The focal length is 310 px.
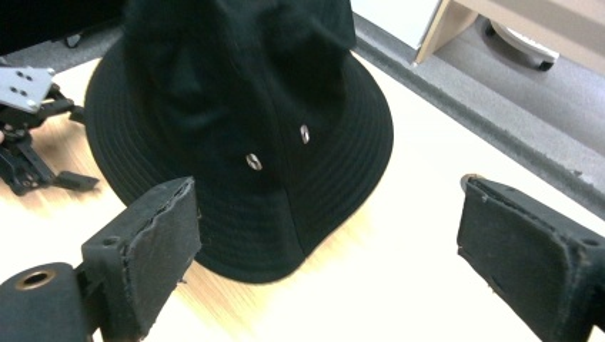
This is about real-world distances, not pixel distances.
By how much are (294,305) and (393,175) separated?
0.702 feet

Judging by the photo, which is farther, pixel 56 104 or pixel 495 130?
pixel 495 130

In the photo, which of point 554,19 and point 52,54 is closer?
point 554,19

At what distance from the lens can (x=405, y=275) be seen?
13.80 inches

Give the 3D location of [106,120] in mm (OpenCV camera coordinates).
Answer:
(-153, -39, 241)

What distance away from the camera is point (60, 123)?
1.377 feet

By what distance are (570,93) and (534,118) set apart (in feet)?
1.065

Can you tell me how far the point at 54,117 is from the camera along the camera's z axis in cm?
42.3

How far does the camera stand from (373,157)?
0.827ft

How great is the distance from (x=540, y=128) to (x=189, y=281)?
5.262 feet

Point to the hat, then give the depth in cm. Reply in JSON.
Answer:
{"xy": [243, 134], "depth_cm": 16.8}

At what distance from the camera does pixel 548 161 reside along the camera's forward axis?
1.273 meters

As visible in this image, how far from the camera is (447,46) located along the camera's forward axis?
1.651m

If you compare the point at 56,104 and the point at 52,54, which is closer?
the point at 56,104

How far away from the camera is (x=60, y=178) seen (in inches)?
13.15

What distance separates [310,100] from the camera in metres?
0.188

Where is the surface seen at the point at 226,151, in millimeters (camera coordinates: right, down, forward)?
(-42, -11, 174)

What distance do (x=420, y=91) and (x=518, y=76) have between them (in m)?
0.547
